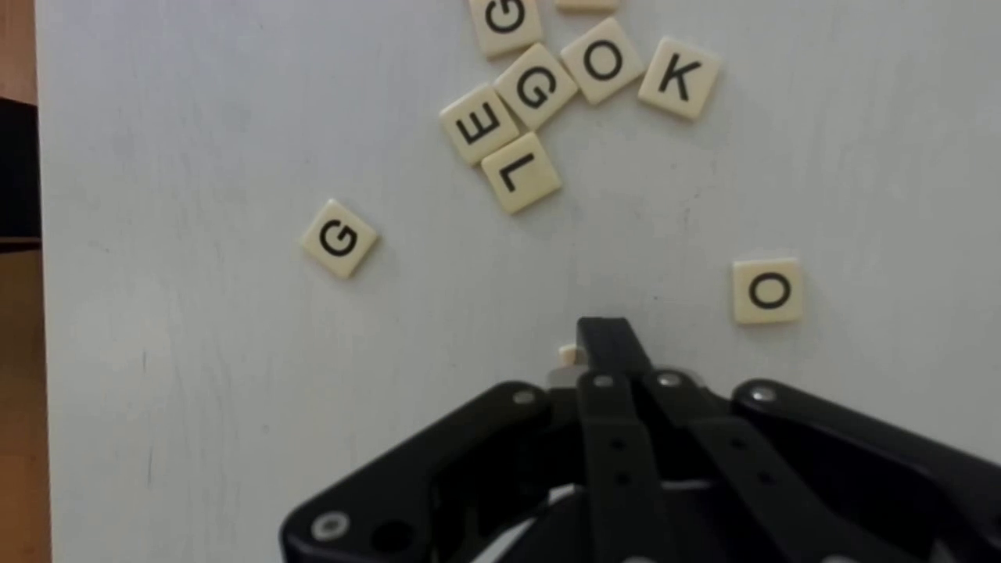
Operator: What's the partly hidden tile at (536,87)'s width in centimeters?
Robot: The partly hidden tile at (536,87) is approximately 1.9 cm in width.
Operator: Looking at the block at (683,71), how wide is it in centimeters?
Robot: The width of the block at (683,71) is 1.8 cm.
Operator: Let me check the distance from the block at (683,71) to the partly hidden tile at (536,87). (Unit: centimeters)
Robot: Going straight from the block at (683,71) to the partly hidden tile at (536,87) covers 4.1 cm.
